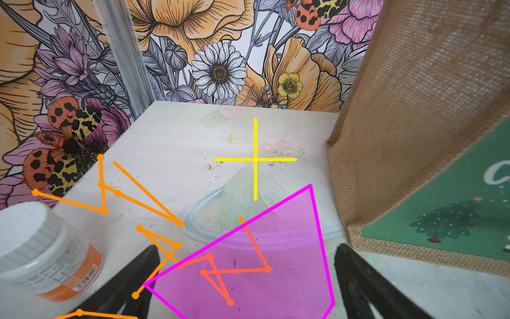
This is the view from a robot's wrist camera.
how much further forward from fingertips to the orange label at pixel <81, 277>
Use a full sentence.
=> Along the gripper's pointing direction, the orange label at pixel <81, 277> lies ahead of the fingertips by 2.8 centimetres.
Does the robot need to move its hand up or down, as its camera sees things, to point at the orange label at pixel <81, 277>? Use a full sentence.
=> In the camera picture, the vertical way to aim at the orange label at pixel <81, 277> is down.
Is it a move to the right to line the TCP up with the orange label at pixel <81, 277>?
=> no
